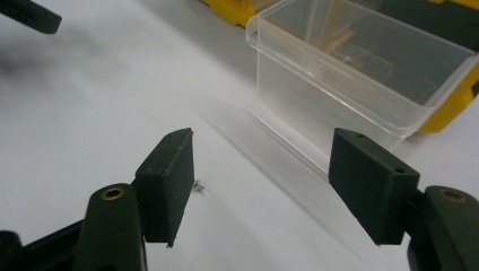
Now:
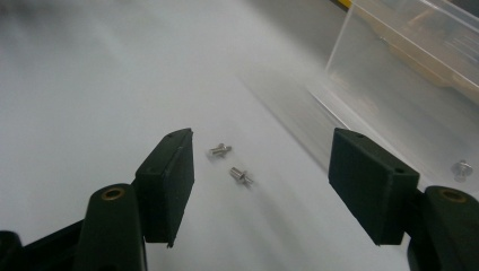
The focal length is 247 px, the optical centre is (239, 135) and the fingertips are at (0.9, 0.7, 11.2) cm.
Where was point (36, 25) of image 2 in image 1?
[19, 77]
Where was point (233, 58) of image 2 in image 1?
[186, 91]
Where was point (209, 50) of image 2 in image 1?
[166, 86]
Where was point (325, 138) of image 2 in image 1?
[269, 151]
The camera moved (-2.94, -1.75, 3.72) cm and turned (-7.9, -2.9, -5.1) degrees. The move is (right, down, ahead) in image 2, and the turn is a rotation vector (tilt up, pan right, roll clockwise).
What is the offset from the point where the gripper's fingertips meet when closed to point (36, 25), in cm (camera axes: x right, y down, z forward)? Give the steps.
In image 1: (19, 77)
Lens distortion: small
Without the rotation = (19, 77) rotated by (7.9, 2.9, 5.1) degrees = (38, 24)
Shift in x = 38 - 36 = 2 px, too small to triangulate
Estimated depth ≈ 23.1 cm
Right of the camera ≈ -19.1 cm
Down from the camera ≈ -10.4 cm
Offset = (right, down, depth) - fingertips = (-19.1, -10.4, 23.1) - (0.9, 0.7, 11.2) = (-20.0, -11.1, 11.9) cm
Between the fingers? no
